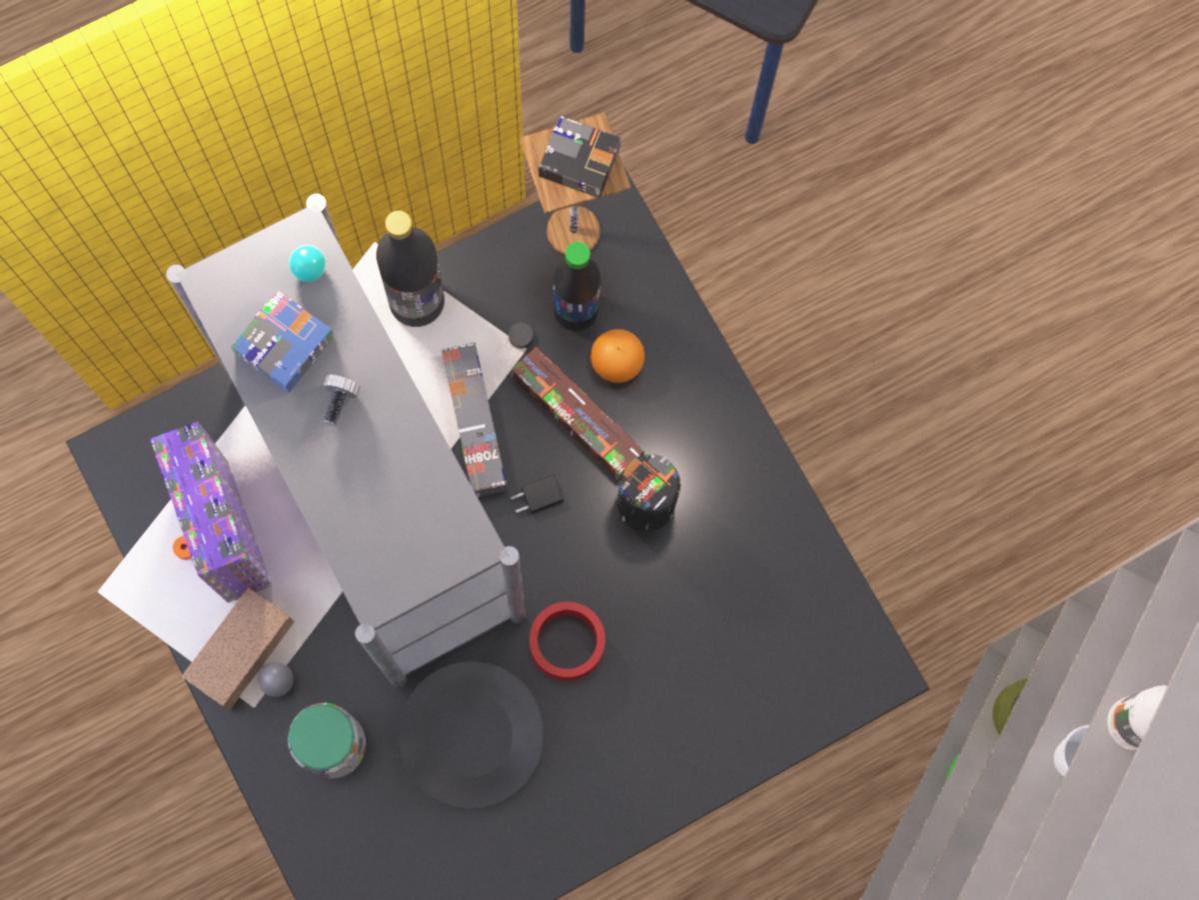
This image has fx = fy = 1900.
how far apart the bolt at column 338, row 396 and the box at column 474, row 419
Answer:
0.5 meters
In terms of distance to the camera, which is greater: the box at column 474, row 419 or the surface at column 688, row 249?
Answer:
the surface at column 688, row 249
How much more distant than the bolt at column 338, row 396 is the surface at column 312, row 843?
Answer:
0.3 meters
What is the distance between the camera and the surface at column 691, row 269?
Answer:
3.5 meters
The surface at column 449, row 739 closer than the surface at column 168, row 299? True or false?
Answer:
true
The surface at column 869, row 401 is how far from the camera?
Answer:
3.5 meters
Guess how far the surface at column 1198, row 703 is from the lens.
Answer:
2.0 meters
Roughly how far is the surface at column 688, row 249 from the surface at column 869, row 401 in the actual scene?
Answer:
0.4 meters
